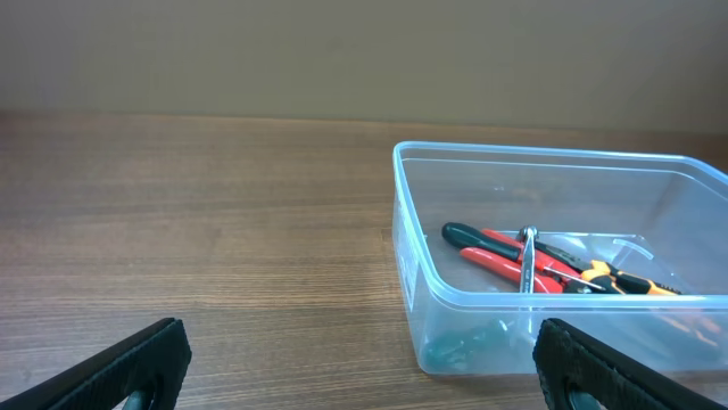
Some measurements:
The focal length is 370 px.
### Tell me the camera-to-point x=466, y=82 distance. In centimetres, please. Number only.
60.2

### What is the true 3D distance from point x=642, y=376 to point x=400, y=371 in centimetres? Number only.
21.8

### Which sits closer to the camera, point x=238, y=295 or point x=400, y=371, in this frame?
point x=400, y=371

